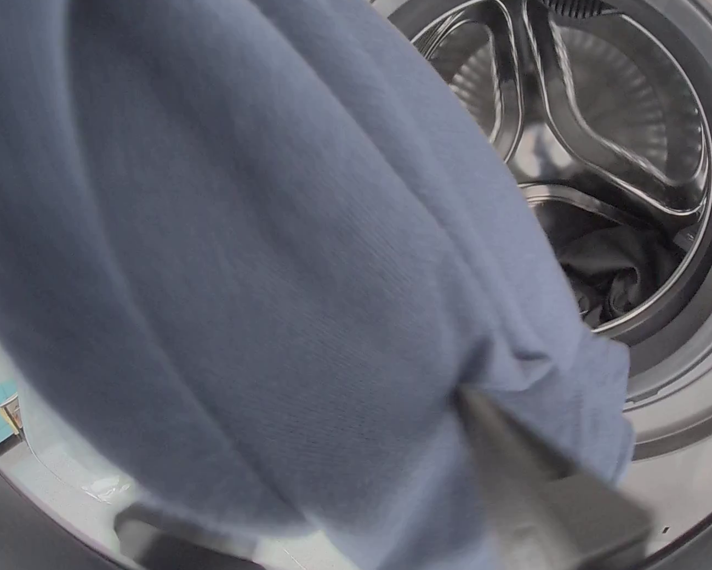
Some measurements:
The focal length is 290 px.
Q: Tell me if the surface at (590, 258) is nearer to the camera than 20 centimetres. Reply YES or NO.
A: NO
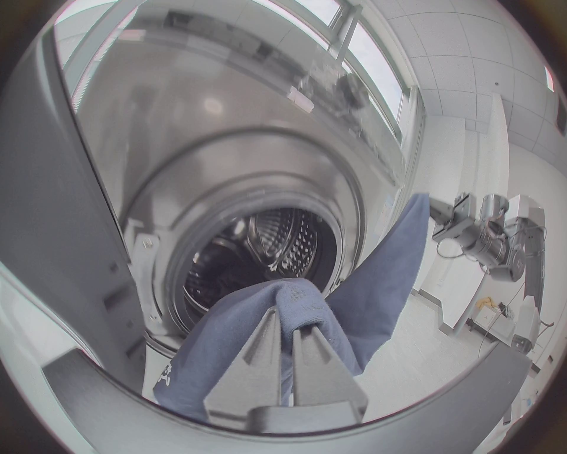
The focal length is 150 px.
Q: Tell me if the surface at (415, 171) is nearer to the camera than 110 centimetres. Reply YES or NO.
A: NO
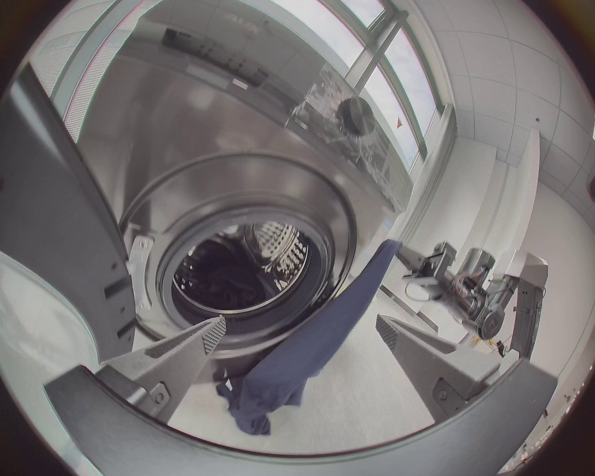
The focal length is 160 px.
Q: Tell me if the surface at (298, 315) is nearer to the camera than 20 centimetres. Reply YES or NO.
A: NO
